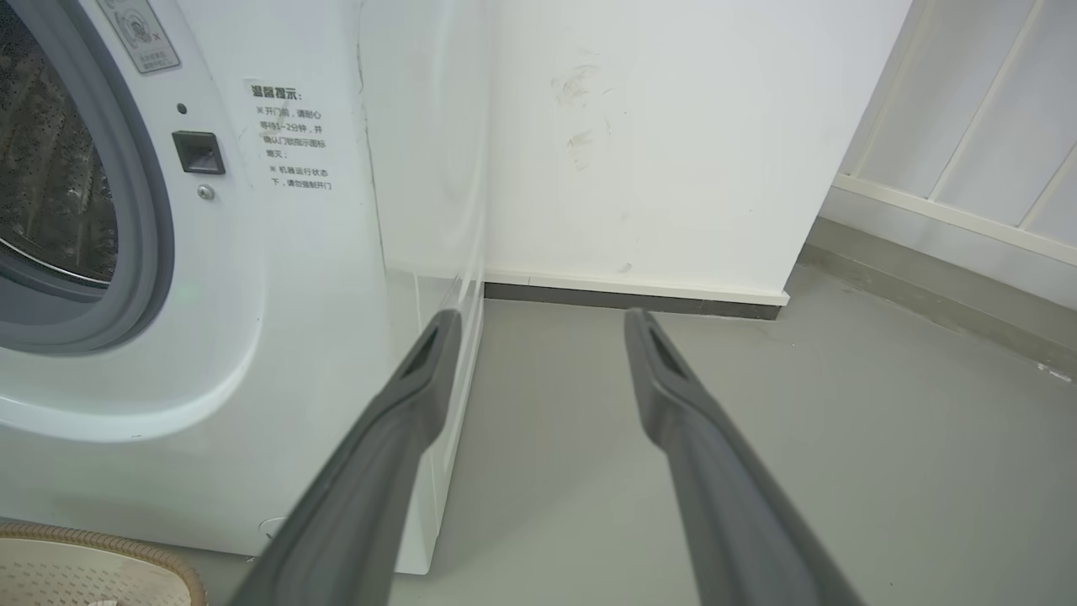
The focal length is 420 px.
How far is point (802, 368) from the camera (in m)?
0.868
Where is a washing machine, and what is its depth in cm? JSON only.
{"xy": [245, 135], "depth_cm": 19.4}
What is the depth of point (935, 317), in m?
1.065
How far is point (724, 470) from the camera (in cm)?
6.8
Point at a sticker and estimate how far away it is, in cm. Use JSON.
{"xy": [289, 120], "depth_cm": 19.1}
